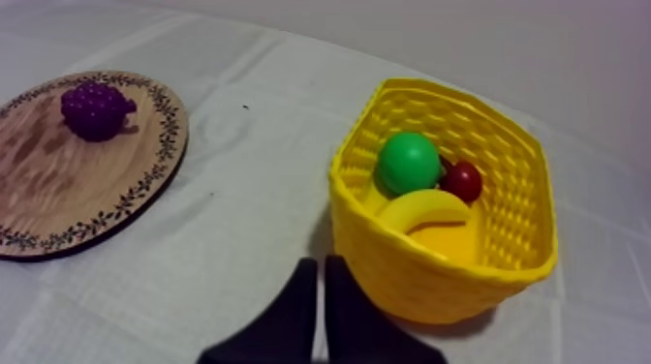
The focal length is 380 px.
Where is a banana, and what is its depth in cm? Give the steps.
Location: (428, 205)
Endpoints: (420, 190), (425, 222)
Span in the image = sqrt((425 - 420)^2 + (222 - 190)^2) = 32 px
Actual span: about 3.1 cm
Distance = focal length * actual span / span in the image = 380 * 3.1 / 32 = 36.8 cm
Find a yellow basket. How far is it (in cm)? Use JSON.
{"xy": [430, 288], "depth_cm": 23.2}
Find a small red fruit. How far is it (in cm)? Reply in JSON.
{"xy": [462, 180], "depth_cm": 37.2}
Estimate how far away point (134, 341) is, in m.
0.23
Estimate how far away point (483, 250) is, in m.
0.34
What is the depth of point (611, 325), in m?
0.32
